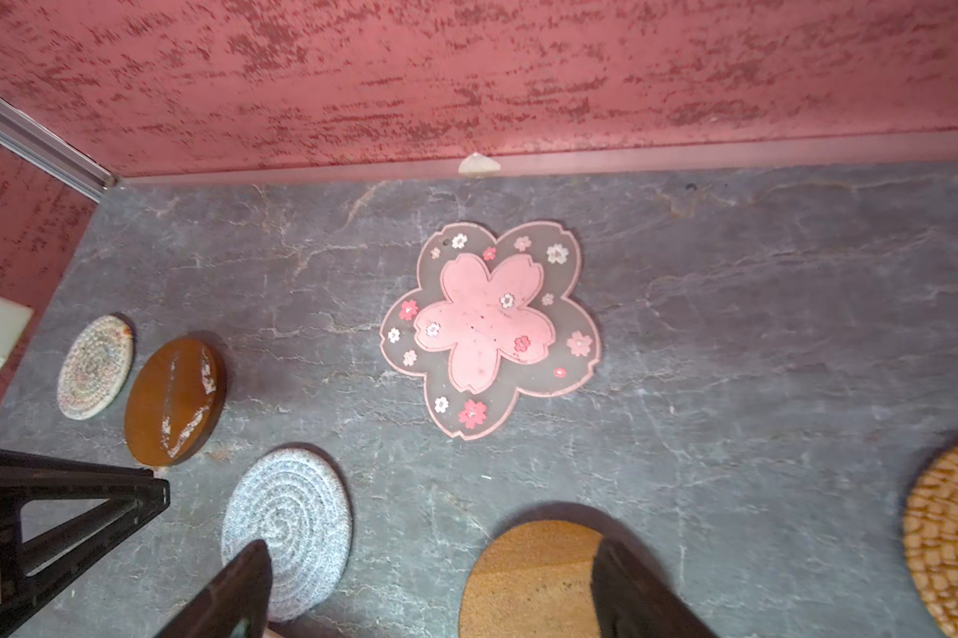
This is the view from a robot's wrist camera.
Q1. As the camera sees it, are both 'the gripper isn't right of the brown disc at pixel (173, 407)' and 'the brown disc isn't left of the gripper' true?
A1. No

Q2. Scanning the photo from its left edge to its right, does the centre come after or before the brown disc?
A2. After

